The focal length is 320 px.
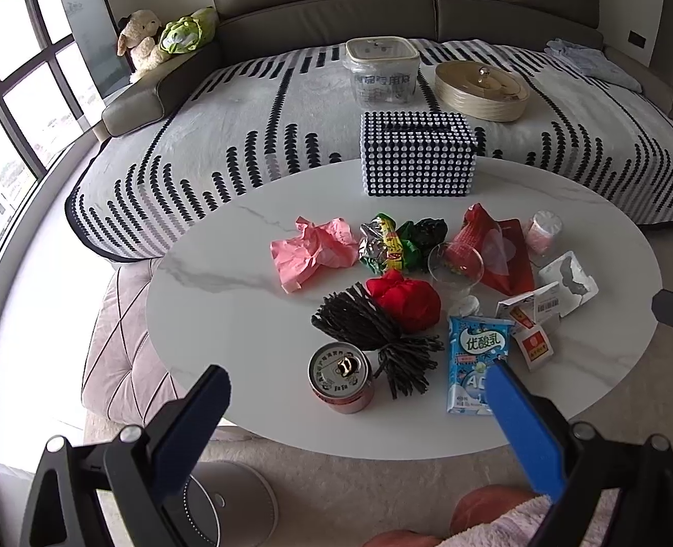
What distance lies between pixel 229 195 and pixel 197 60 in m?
0.685

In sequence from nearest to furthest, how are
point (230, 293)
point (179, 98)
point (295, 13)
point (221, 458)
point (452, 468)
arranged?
point (230, 293) < point (452, 468) < point (221, 458) < point (179, 98) < point (295, 13)

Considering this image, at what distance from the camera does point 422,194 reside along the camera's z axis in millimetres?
523

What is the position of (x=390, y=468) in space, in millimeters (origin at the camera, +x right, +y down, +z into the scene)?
(118, 454, 625)

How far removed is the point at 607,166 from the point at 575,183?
0.289 meters

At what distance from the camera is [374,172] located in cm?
49.4

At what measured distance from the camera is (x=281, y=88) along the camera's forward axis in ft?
2.519

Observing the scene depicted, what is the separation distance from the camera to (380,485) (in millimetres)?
604

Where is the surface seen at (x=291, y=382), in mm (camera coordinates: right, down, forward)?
(-59, 138, 380)

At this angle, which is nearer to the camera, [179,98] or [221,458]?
[221,458]

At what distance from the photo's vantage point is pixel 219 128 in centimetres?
70.4

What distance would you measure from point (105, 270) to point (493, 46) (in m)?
1.937

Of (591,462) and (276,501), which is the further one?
(276,501)

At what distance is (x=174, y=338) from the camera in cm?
43.7

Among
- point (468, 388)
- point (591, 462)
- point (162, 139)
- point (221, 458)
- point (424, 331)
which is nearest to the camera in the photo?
point (591, 462)

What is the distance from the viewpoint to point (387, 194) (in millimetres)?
531

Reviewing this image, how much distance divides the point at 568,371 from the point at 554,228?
20.7cm

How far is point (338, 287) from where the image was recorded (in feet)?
1.465

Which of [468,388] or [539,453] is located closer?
[539,453]

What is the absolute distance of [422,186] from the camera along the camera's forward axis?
506mm

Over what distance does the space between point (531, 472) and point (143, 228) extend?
1.008m

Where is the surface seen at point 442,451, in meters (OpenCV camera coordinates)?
(0.119, 0.205, 0.305)

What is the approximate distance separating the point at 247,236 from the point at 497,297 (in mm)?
411
